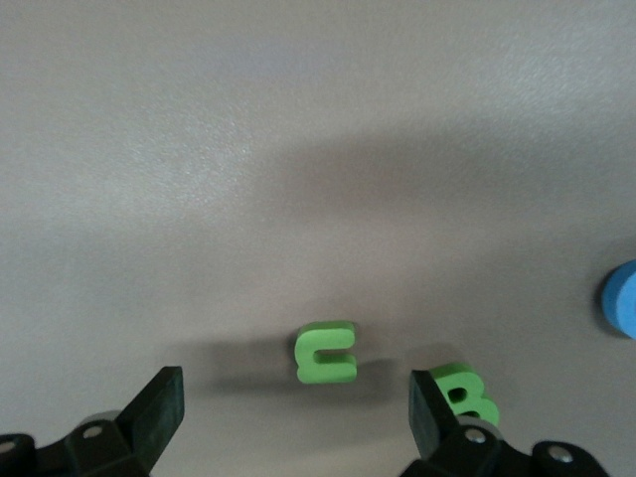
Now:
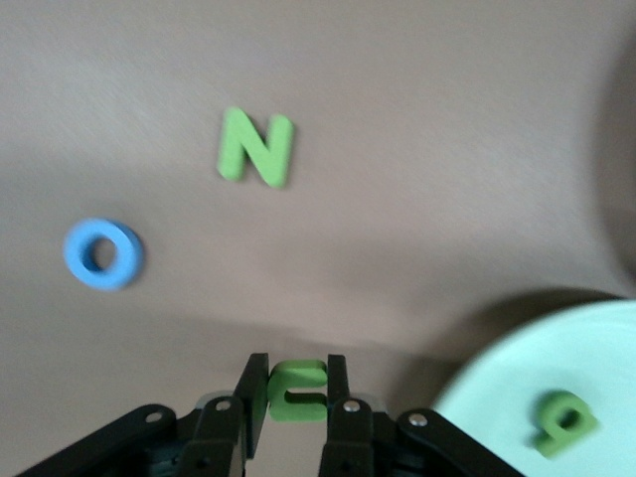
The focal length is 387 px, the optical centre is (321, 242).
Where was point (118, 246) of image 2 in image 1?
out of view
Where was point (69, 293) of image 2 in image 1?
[601, 359]
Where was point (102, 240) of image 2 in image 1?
out of view
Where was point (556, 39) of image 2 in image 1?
out of view
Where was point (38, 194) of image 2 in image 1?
[540, 263]
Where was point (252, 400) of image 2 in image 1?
on the gripper
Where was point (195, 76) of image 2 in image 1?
out of view
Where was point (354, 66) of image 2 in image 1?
out of view
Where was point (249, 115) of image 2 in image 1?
out of view
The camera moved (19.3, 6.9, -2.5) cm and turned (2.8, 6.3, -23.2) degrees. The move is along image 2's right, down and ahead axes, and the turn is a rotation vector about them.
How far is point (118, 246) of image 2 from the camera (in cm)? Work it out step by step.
Match in image 1: out of view, so can't triangulate
Depth ≈ 17.8 cm
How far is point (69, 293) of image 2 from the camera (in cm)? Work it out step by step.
Match in image 1: (601, 359)
Lens distortion: small
Without the rotation = (601, 359) rotated by (-2.8, -6.3, 23.2) degrees = (479, 461)
Shift in x = 479 - 69 = 410 px
Pixels from centre = 479 - 321 = 158 px
Depth = (focal length * move right - pixels from centre * move ahead) / shift = (387 * 19.3 - 158 * (-2.5)) / 410 = (7469.1 - (-395)) / 410 = 7864.1 / 410 = 19.2 cm
